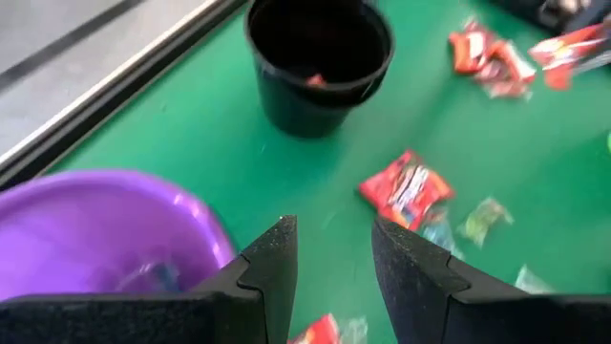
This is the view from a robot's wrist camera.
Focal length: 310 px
[INFO] forward gripper travel left to the orange-red candy wrapper near (408, 186): 230 mm.
[INFO] jaw tips to the black cup near (323, 37) forward along the gripper's pointing direction: 312 mm.
[INFO] the purple cup near (100, 227) horizontal offset from tool tip: Left 162 mm.
[INFO] the orange-red candy wrapper near (408, 186) sideways correction: Right 103 mm.
[INFO] the black cup near (323, 37) vertical alignment error from the gripper's centerline, hand camera: Up 84 mm.
[INFO] jaw tips to the purple cup near (100, 227) forward along the gripper's pointing direction: 100 mm.
